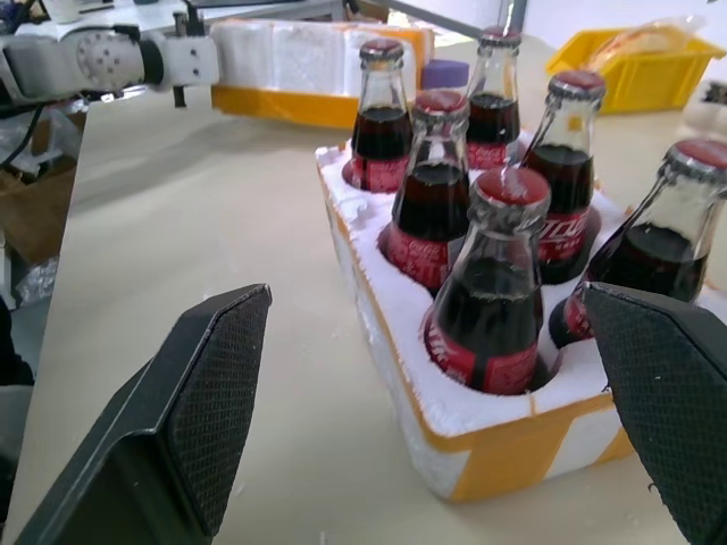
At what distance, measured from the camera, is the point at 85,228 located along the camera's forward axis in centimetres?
46.0

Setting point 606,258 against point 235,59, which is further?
point 235,59

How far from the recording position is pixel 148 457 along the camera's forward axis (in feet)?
0.19

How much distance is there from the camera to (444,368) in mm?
202

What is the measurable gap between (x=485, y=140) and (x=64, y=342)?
36.4cm

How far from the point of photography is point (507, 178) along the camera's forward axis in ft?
0.54

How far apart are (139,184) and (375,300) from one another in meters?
0.40

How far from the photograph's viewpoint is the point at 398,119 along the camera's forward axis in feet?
0.99

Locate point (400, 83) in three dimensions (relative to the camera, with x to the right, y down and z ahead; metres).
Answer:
(0.027, -0.125, 0.295)

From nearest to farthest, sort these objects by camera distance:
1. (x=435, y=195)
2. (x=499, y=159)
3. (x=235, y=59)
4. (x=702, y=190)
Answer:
(x=702, y=190) → (x=435, y=195) → (x=499, y=159) → (x=235, y=59)

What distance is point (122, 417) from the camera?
58mm

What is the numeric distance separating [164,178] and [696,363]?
54.5 cm

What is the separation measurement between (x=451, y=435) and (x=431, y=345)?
0.145 feet

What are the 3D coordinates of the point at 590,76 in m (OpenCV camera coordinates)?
(0.118, -0.100, 0.227)

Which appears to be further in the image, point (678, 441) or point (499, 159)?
point (499, 159)

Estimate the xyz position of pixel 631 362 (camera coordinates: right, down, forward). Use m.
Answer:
(0.051, 0.017, 0.084)

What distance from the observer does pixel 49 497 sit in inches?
2.02

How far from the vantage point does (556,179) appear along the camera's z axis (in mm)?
241

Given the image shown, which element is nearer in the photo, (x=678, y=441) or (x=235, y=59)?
(x=678, y=441)

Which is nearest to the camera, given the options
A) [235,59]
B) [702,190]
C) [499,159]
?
[702,190]

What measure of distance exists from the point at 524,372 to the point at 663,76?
1.880ft

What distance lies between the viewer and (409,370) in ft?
0.66
